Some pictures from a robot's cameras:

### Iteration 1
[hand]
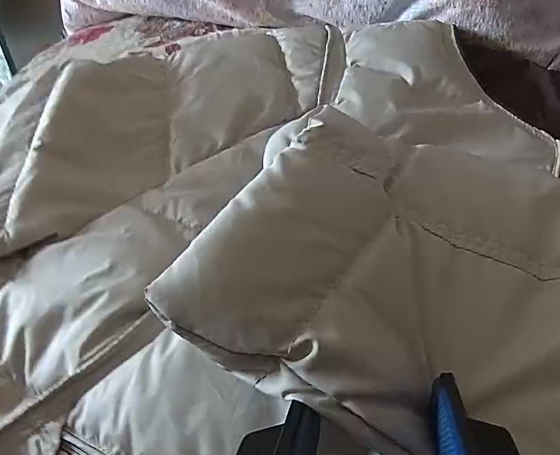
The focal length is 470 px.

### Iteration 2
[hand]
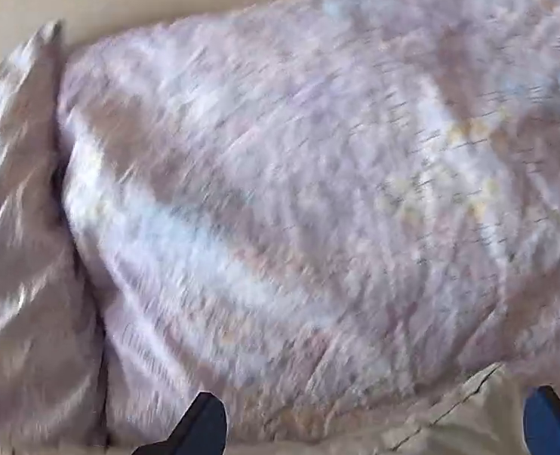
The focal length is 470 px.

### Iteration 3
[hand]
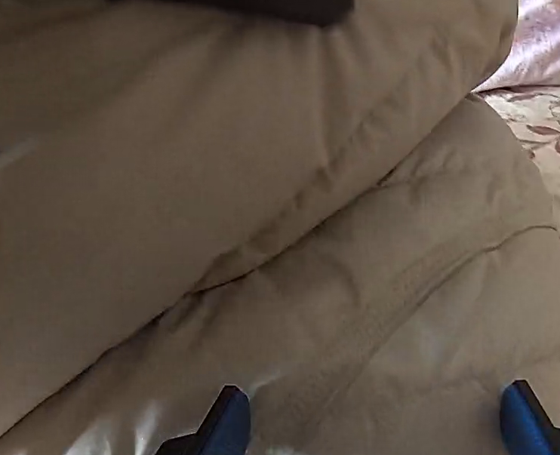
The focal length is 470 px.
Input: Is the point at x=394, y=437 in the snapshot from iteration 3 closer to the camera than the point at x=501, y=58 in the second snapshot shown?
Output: yes
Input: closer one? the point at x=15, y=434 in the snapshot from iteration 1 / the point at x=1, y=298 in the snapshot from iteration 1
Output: the point at x=15, y=434 in the snapshot from iteration 1
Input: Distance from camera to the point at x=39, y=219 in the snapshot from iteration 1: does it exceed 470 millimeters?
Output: no
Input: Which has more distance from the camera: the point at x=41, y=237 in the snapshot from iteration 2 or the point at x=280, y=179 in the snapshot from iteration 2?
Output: the point at x=41, y=237 in the snapshot from iteration 2
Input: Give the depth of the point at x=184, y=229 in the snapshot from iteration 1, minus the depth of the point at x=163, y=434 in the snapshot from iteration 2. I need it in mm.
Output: -82 millimeters
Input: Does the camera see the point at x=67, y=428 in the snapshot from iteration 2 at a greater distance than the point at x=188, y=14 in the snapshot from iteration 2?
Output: no
